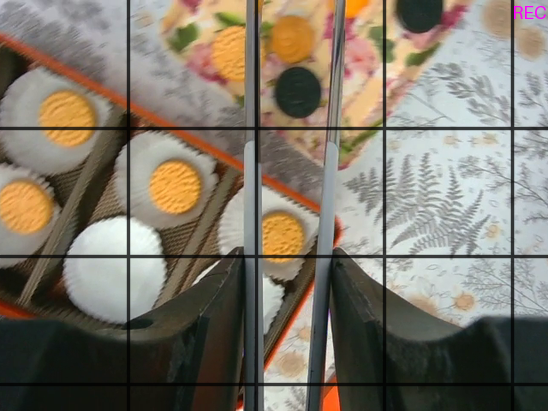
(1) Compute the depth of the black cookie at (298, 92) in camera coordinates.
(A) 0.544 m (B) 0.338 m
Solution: (B)
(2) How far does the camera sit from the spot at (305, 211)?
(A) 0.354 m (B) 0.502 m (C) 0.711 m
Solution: (A)
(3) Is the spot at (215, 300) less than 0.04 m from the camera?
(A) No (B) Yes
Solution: (A)
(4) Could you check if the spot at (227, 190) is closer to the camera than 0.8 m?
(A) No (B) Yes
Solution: (B)
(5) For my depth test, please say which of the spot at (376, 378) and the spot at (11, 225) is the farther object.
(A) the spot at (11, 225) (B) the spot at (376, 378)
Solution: (A)
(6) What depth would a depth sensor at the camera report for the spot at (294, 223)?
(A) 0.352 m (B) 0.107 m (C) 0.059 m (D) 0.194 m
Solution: (A)
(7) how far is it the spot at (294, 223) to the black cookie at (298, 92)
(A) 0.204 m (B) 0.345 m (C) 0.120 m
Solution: (C)
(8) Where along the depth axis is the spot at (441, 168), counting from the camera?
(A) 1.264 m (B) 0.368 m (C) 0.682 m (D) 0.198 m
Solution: (B)
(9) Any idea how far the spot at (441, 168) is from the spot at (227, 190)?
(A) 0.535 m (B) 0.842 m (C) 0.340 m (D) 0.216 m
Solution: (D)
